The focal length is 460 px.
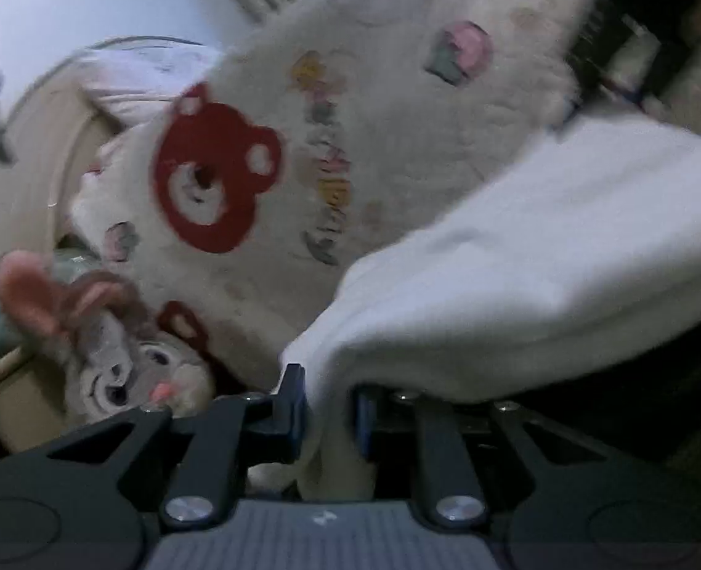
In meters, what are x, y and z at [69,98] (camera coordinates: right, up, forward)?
(-0.712, 0.480, 0.946)

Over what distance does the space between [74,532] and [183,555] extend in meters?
0.017

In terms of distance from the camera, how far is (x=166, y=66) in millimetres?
1169

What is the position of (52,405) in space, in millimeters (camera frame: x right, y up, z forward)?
(-340, -140, 437)

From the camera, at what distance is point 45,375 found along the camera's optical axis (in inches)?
17.24

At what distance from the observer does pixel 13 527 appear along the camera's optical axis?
46mm

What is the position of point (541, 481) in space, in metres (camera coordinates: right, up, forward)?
(0.032, -0.032, 0.066)

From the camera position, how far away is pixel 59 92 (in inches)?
36.73

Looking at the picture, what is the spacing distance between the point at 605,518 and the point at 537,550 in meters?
0.014

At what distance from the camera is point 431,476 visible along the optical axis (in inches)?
2.78

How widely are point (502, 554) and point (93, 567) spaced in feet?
0.176

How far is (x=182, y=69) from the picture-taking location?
119.1cm

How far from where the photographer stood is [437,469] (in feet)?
0.239

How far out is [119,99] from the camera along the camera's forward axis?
1.038m

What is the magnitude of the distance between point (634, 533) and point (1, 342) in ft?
1.833

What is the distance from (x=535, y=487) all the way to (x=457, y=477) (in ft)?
0.044

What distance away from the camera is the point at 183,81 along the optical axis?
1.180 metres

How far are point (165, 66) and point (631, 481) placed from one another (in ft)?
4.659
